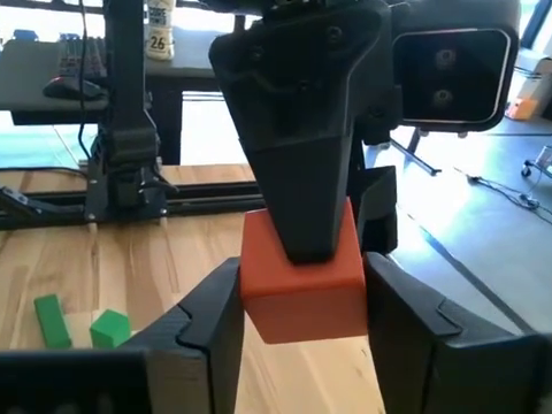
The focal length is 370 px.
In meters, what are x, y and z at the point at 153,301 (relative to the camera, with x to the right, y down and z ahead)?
(-0.155, 0.120, 0.467)

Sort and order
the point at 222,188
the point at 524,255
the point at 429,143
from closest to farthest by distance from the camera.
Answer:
the point at 222,188 < the point at 524,255 < the point at 429,143

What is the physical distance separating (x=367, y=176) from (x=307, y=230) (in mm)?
91

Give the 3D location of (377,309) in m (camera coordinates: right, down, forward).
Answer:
(0.022, 0.023, 0.084)

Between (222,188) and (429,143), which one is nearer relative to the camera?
(222,188)

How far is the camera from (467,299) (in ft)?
6.241

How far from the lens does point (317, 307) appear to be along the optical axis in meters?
0.097

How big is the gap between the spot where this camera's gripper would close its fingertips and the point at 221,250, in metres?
0.475

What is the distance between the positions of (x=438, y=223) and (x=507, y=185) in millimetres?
1177

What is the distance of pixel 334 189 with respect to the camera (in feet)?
0.329

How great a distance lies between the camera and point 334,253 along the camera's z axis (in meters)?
0.096

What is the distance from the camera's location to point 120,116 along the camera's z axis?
20.09 inches

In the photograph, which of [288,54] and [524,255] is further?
[524,255]

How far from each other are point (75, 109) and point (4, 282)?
0.475m

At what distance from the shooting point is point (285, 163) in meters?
0.108

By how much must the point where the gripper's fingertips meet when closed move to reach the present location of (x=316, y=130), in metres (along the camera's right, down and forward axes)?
(0.005, -0.042, 0.004)

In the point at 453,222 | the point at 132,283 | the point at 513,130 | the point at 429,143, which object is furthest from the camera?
the point at 513,130

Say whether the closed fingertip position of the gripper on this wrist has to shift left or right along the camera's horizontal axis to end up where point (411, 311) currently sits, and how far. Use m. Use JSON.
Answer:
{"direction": "right", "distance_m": 0.019}

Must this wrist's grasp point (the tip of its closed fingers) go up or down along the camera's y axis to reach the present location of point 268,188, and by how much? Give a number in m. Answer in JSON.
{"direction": "up", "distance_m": 0.024}

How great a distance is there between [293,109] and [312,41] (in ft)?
0.090

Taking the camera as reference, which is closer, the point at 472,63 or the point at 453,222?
the point at 472,63

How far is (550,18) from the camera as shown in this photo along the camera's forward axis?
188.90 inches

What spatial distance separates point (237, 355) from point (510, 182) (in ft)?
12.492

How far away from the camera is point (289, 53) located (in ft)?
0.423

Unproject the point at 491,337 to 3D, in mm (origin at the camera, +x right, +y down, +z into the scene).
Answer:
(35, 21, 62)

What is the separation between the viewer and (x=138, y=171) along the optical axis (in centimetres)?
57.5

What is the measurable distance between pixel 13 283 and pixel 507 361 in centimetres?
54.3
